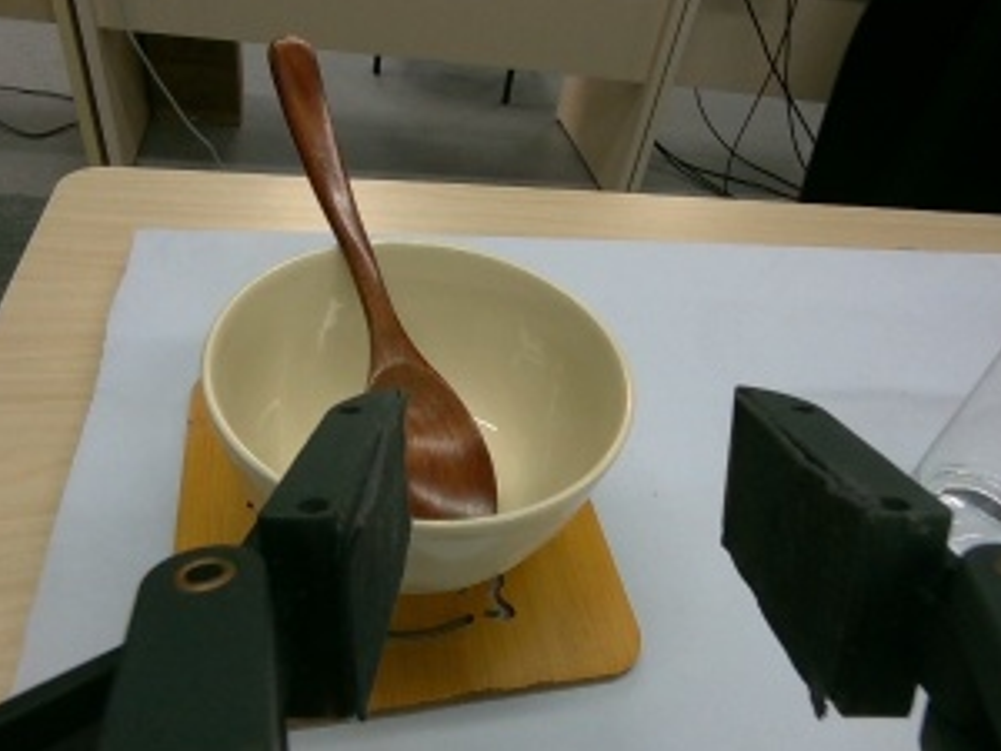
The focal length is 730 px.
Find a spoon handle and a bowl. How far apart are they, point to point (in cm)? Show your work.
Spoon handle: pixel (291, 51), depth ~ 24.1 cm
Bowl: pixel (518, 345), depth ~ 25.6 cm
Offset in the image plane ~ 12.3 cm
Depth offset = 25.6 - 24.1 = 1.5 cm
Straight-line distance = sqrt(offset in the image plane**2 + depth offset**2) = sqrt(12.3**2 + 1.5**2) = 12.4 cm
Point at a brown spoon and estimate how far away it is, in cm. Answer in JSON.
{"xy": [448, 458], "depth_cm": 22.1}
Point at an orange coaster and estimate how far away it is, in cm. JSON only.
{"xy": [532, 632], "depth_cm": 22.3}
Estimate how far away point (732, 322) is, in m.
0.374
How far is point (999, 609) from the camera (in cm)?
6.1
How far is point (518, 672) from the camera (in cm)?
21.3
